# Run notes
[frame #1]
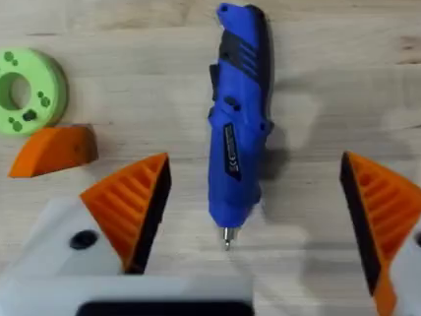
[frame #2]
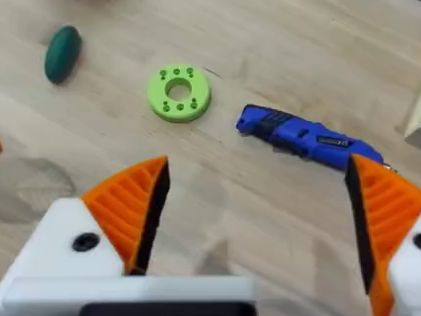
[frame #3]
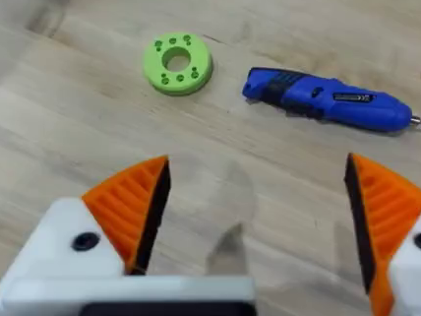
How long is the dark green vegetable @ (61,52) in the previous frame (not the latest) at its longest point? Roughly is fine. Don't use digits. eighty-nine millimetres
